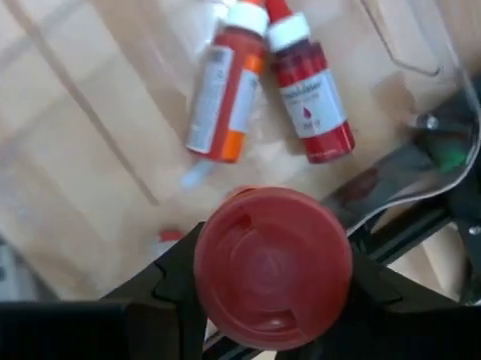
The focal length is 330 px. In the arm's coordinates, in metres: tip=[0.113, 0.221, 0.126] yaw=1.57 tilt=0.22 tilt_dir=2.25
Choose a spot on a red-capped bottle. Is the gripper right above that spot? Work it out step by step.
Red-capped bottle: at (273, 265)
Where the gripper would land: (258, 236)
Error right in the picture ≈ -0.007 m, ignoring height (the point only appears right of the landing spot because of the viewpoint)
Error up in the picture ≈ 0.008 m, ignoring height (the point only appears below the landing spot because of the viewpoint)
Picture right, in the arm's axes = (cos(yaw), sin(yaw)) = (cos(1.57), sin(1.57)) = (0.001, 1.000)
Picture up, in the arm's axes = (-sin(yaw), cos(yaw)) = (-1.000, 0.001)
Move = error right × picture right + error up × picture up = -0.007 × (0.001, 1.000) + 0.008 × (-1.000, 0.001) = (-0.008, -0.007) m
Goal = tip + move = (0.113, 0.221) + (-0.008, -0.007) = (0.105, 0.214) m
Distance to move = √((-0.008)² + (-0.007)²) = 0.011 m
Lined up (within 0.02 m)? 0.011 < 0.02, so yes
